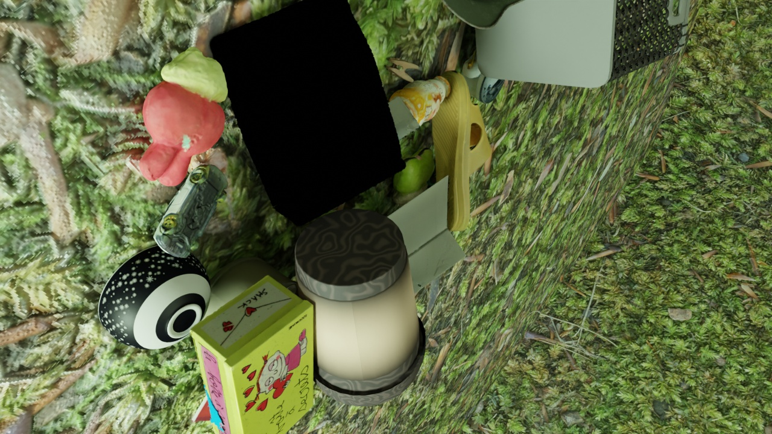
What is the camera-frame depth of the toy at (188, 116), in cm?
52.8
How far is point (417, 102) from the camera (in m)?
0.81
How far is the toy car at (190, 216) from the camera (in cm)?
59.6
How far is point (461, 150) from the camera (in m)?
0.87
